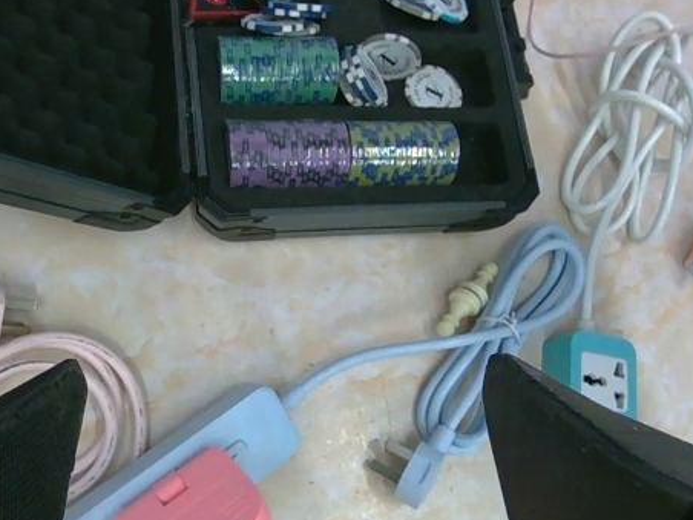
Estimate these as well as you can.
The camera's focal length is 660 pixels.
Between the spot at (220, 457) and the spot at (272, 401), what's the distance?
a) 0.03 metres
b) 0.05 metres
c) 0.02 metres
b)

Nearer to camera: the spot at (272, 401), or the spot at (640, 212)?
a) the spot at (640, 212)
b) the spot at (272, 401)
b)

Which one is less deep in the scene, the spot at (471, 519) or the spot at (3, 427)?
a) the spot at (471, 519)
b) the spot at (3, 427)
b)

